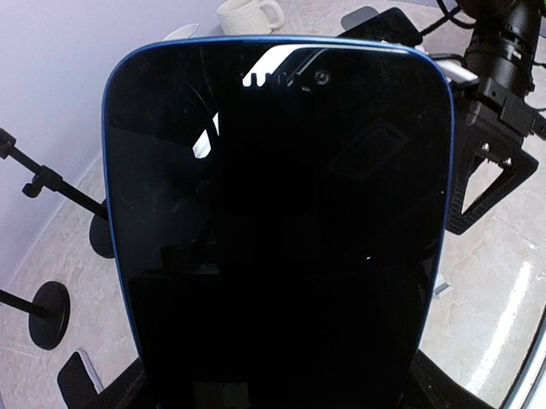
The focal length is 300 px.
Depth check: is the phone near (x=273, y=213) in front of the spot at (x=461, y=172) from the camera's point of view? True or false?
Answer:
true
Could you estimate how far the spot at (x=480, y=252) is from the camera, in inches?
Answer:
Maybe 9 inches.
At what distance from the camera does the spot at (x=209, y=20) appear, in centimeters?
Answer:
Approximately 61 centimeters.
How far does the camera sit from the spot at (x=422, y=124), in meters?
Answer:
It's 0.05 meters away.
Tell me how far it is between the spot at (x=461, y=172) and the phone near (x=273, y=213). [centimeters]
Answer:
It comes to 17 centimeters.
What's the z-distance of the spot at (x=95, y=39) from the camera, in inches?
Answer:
Approximately 18 inches.
